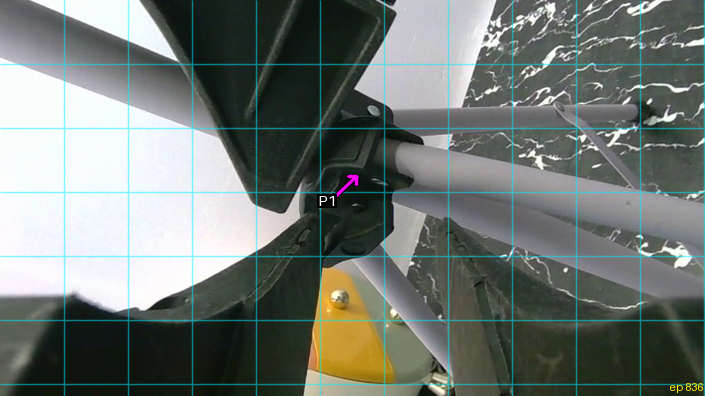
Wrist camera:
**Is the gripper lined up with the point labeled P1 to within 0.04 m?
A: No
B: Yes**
B

